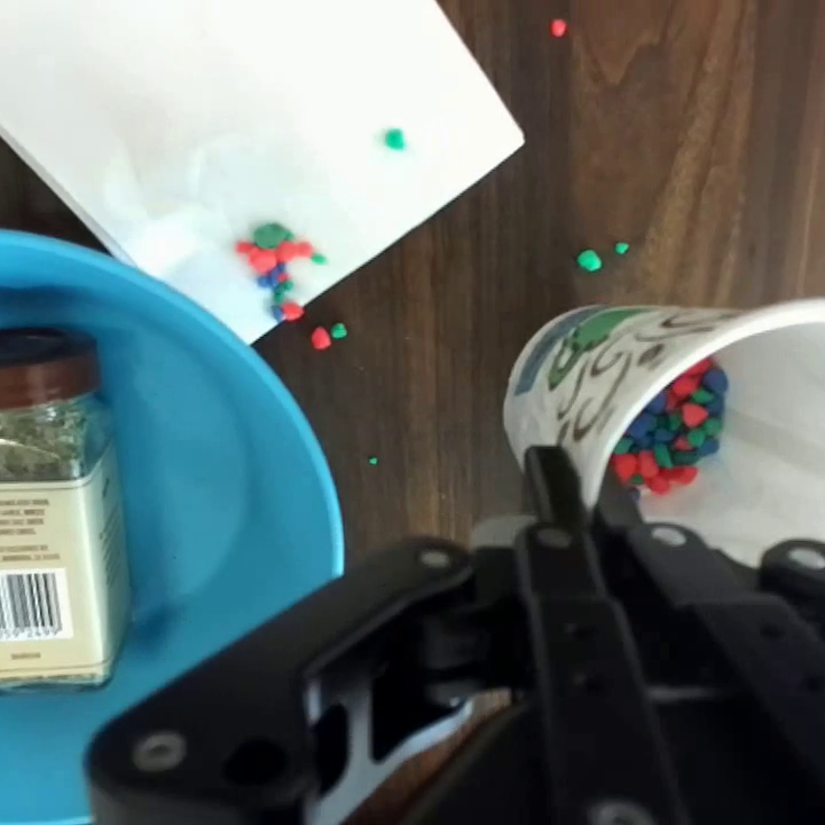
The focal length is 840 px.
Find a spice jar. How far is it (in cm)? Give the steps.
Position in the image: (23, 465)
Endpoints: (7, 329), (48, 690)
Span in pixels = √((48 − 7)² + (690 − 329)²) = 363 px
Actual span ≈ 10.9 cm
Distance = focal length × actual span ÷ span in pixels = 840 × 10.9 ÷ 363 = 25.2 cm
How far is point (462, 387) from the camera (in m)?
0.292
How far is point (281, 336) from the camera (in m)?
0.277
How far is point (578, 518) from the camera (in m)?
0.137
